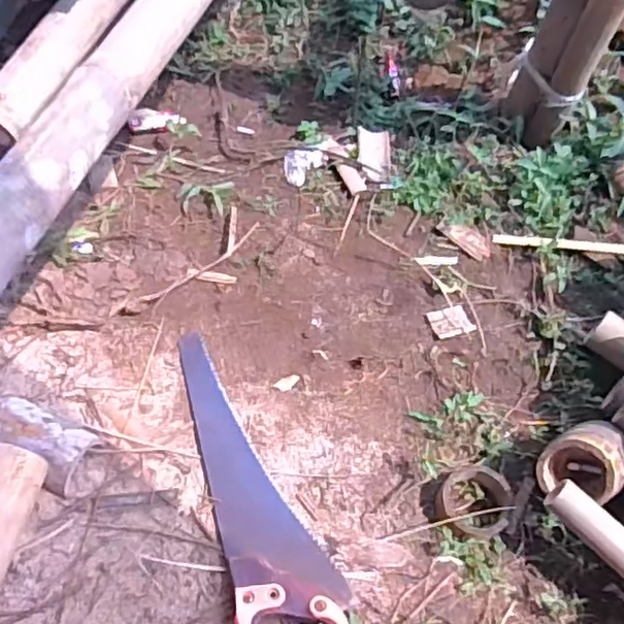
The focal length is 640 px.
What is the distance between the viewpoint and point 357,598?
673mm

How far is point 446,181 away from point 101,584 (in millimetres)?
763

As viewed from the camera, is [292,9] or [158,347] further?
[292,9]

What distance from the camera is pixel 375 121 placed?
3.698 ft

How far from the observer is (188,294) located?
2.971ft

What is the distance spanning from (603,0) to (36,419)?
0.91 meters

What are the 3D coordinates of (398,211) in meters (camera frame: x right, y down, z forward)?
(0.135, -0.154, 1.021)

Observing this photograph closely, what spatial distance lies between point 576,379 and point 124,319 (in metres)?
0.61

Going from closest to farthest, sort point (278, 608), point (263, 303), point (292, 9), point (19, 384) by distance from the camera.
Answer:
point (278, 608) → point (19, 384) → point (263, 303) → point (292, 9)

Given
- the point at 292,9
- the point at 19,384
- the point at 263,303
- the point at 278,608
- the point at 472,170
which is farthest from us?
the point at 292,9

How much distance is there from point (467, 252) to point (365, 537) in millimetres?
484

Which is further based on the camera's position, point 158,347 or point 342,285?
point 342,285

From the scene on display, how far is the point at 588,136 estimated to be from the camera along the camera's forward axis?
1.05 meters

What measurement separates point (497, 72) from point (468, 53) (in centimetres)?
7.4

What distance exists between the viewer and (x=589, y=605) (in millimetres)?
686

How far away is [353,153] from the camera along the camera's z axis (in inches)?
42.70

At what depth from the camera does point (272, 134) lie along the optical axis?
1111mm

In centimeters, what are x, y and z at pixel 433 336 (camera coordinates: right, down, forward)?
(17.0, 3.6, 89.8)

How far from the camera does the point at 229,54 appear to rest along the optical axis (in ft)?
4.08

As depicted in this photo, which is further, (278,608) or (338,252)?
(338,252)

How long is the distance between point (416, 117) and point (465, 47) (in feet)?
0.66

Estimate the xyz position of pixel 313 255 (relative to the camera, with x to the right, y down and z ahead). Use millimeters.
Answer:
(2, -83, 976)

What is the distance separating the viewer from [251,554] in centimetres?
69.1
